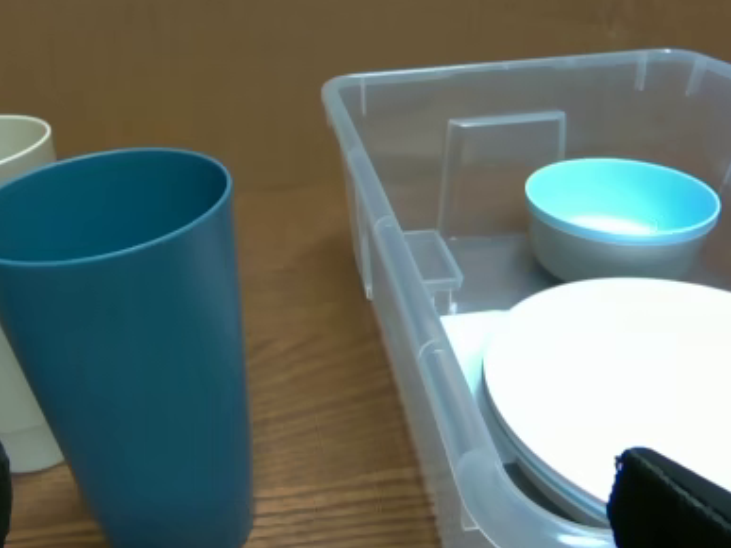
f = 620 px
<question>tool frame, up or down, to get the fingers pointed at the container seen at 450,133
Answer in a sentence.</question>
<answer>In the gripper frame, pointing straight at the container seen at 450,133 requires the gripper to move down.</answer>
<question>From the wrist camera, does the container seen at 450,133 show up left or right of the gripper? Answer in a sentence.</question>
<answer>Compared with the jaws, the container seen at 450,133 is off to the right.</answer>
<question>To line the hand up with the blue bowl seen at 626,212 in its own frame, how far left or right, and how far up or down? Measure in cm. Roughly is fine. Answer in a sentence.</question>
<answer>The in-plane displacement from the gripper axis to the blue bowl seen at 626,212 amounts to 22cm to the right and 9cm down.</answer>
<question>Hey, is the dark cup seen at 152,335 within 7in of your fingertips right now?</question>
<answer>yes</answer>
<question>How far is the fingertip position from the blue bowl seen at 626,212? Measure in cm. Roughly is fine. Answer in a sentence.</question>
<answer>The Euclidean distance from the gripper fingertips to the blue bowl seen at 626,212 is 41cm.</answer>
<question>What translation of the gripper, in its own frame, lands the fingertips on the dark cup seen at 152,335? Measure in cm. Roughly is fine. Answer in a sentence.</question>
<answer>In gripper coordinates, the offset from the fingertips to the dark cup seen at 152,335 is 5cm to the left, 3cm down and 9cm forward.</answer>
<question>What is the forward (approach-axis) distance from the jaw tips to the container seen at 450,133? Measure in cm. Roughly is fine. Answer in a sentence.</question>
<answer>The approach depth from the fingertips to the container seen at 450,133 is about 38cm.</answer>
